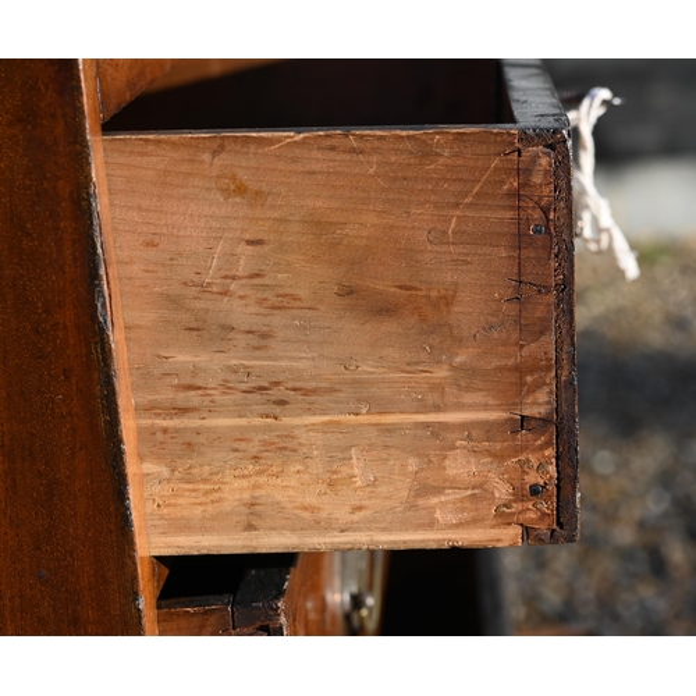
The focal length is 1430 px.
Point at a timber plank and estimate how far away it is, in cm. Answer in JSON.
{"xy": [330, 337], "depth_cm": 53.8}
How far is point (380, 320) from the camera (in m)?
0.537
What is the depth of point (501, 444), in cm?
55.6
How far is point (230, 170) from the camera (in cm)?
52.2
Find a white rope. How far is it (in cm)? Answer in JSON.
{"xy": [588, 191], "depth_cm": 63.9}
